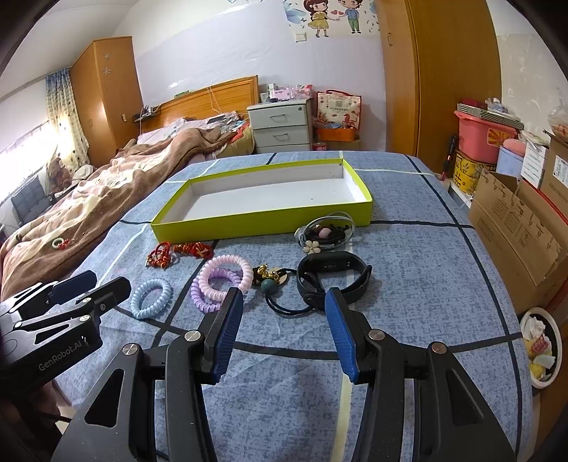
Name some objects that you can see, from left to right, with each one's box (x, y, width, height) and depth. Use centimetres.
1. blue spiral hair tie: [130, 278, 42, 42]; 17.5 cm
2. green shallow box: [151, 159, 221, 84]; 31.5 cm
3. purple spiral hair tie: [190, 268, 51, 46]; 18.4 cm
4. pink spiral hair tie: [197, 254, 56, 48]; 17.8 cm
5. gray drawer cabinet: [247, 99, 66, 55]; 129.9 cm
6. black cord bracelet: [265, 268, 50, 49]; 16.6 cm
7. black fitness wristband: [296, 251, 76, 60]; 16.9 cm
8. brown cardboard box: [324, 138, 37, 13]; 150.6 cm

